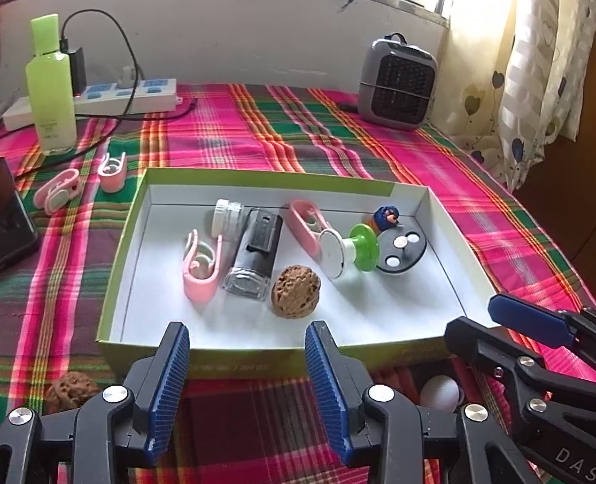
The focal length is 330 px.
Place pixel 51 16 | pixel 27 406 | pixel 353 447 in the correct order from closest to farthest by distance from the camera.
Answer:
pixel 353 447, pixel 27 406, pixel 51 16

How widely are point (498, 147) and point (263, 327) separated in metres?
0.78

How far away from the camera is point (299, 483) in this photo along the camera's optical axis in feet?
0.42

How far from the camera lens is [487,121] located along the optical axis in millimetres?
691

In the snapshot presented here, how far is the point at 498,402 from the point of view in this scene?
0.583 feet

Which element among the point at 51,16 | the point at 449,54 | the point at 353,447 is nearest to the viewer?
the point at 353,447

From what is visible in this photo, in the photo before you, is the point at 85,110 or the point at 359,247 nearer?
the point at 359,247

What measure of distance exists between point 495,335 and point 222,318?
147 millimetres

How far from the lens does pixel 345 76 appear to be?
0.64m

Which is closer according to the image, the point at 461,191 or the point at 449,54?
the point at 461,191

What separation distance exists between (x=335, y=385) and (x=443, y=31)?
84.3 centimetres

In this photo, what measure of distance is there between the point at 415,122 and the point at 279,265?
14.82 inches

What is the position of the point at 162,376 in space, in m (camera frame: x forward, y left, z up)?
(0.081, 0.037, -0.038)

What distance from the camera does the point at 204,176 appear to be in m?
0.24

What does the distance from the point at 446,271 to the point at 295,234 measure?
0.423 ft

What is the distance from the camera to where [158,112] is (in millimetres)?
376

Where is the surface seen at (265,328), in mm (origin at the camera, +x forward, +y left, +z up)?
(186, 18, -50)

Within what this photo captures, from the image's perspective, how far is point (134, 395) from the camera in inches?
2.81

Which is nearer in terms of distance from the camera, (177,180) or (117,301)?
(117,301)

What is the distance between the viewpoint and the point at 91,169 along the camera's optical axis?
267 millimetres

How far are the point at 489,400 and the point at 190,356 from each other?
194 millimetres

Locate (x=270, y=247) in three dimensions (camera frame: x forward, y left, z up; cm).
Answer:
(20.5, 1.7, -0.3)

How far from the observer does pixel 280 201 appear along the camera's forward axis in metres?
0.26
